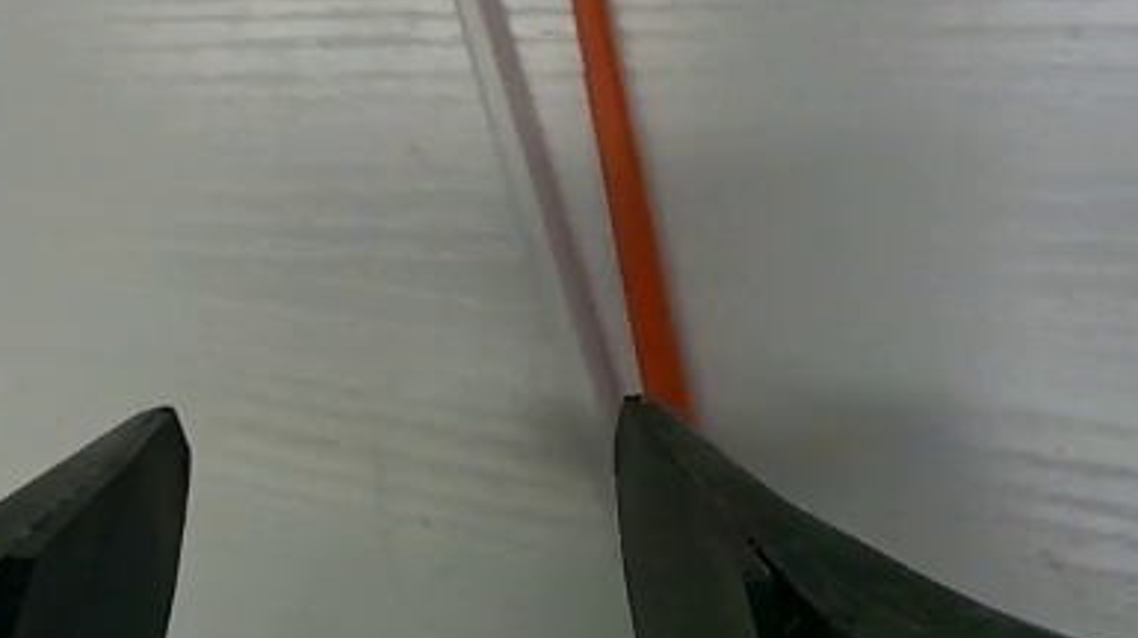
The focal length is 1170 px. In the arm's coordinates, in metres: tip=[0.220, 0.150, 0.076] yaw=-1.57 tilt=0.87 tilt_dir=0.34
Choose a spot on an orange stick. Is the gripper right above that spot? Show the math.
Orange stick: pixel (622, 163)
Going straight down, the gripper lands at: (529, 374)
Error right in the picture ≈ 0.016 m
Error up in the picture ≈ 0.035 m
Picture right, in the arm's axes = (cos(yaw), sin(yaw)) = (cos(-1.57), sin(-1.57)) = (0.001, -1.000)
Picture up, in the arm's axes = (-sin(yaw), cos(yaw)) = (1.000, 0.001)
Move = error right × picture right + error up × picture up = 0.016 × (0.001, -1.000) + 0.035 × (1.000, 0.001) = (0.035, -0.016) m
Target = tip + move = (0.220, 0.150) + (0.035, -0.016) = (0.255, 0.134) m
Length of the move = √(0.035² + (-0.016)²) = 0.038 m
Lined up (within 0.02 m)? 0.038 ≥ 0.02, so no
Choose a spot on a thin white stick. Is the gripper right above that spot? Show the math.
Thin white stick: pixel (515, 128)
Going straight down, the gripper lands at: (529, 374)
Error right in the picture ≈ -0.002 m
Error up in the picture ≈ 0.042 m
Picture right, in the arm's axes = (cos(yaw), sin(yaw)) = (cos(-1.57), sin(-1.57)) = (0.001, -1.000)
Picture up, in the arm's axes = (-sin(yaw), cos(yaw)) = (1.000, 0.001)
Move = error right × picture right + error up × picture up = -0.002 × (0.001, -1.000) + 0.042 × (1.000, 0.001) = (0.042, 0.002) m
Target = tip + move = (0.220, 0.150) + (0.042, 0.002) = (0.262, 0.152) m
Length of the move = √(0.042² + 0.002²) = 0.042 m
Lined up (within 0.02 m)? 0.042 ≥ 0.02, so no
